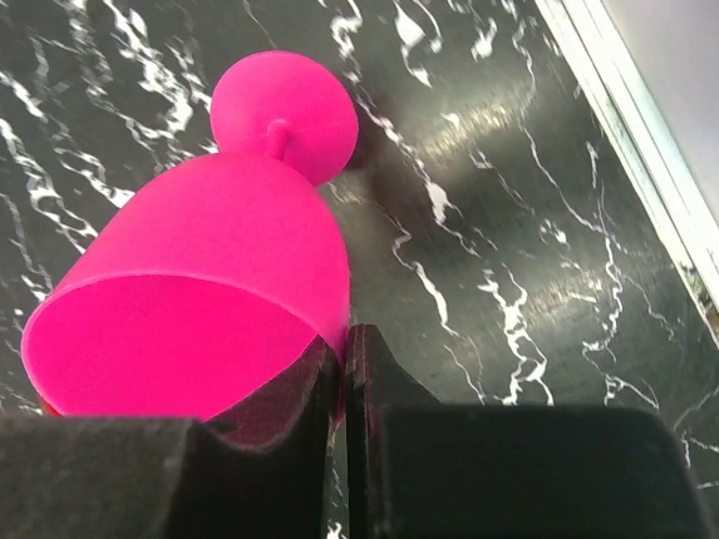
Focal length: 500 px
Tell me the distance from the viewpoint to point (439,255). In mm, please. Leave out the unit.
Answer:
344
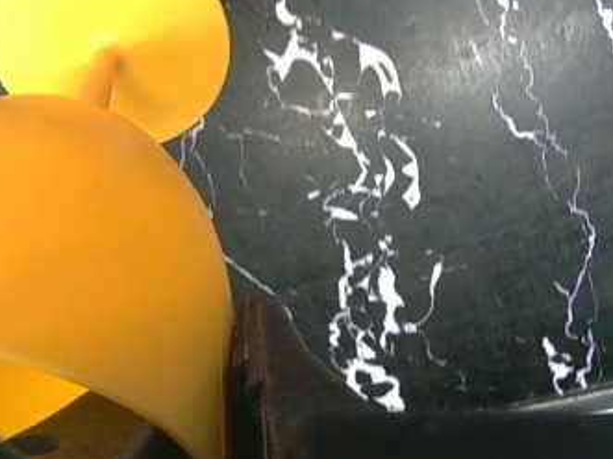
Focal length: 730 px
Tell me the distance from the viewpoint to point (241,345). In mm, please. Leave out the unit.
Answer:
118
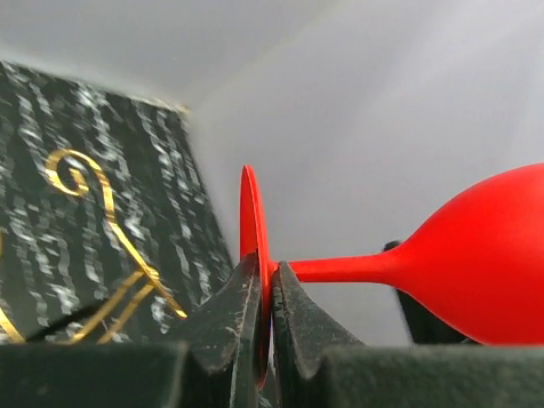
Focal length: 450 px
Tell me the distance from the viewpoint to point (320,311). In mm, please. Leave out the unit.
Answer:
99
